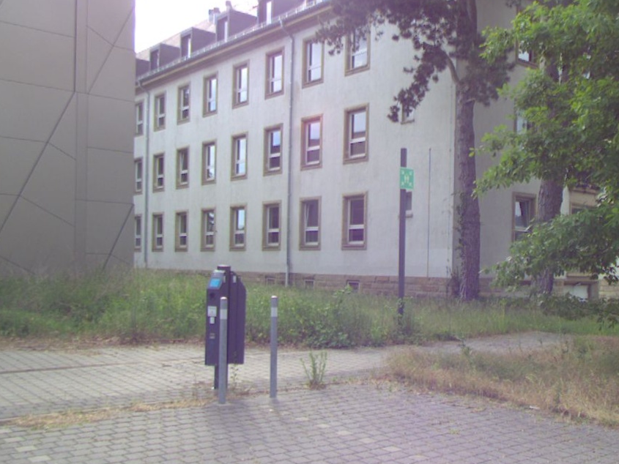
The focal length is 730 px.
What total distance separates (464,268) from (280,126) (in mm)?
14661

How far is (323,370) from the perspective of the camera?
9773mm

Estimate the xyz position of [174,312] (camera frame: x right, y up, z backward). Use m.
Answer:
(-2.38, -1.37, -12.99)

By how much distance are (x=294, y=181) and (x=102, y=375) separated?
24171 mm

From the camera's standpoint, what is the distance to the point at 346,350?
1183 cm

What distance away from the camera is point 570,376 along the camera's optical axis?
9.31 meters

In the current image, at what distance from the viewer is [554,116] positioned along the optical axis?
9.63m

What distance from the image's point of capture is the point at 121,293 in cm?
1461

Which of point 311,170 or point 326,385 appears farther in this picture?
point 311,170

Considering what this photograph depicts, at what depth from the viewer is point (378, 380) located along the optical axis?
9.18 meters

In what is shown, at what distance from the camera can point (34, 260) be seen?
16.6m

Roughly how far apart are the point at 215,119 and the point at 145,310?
26327mm

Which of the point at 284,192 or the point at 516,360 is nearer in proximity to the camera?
the point at 516,360

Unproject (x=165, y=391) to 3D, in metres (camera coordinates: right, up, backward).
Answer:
(-1.59, -1.71, -8.08)

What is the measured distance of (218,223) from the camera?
124 ft

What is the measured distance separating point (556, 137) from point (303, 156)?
23.5 m

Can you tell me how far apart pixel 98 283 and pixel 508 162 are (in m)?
8.26

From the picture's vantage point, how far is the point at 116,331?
476 inches

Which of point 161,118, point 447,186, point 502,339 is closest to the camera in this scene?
point 502,339

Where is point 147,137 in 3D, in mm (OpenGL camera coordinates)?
(-9752, 5497, -44850)

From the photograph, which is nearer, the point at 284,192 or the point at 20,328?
the point at 20,328

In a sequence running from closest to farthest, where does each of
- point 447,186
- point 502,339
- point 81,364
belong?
point 81,364 → point 502,339 → point 447,186

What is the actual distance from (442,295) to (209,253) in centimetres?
1647
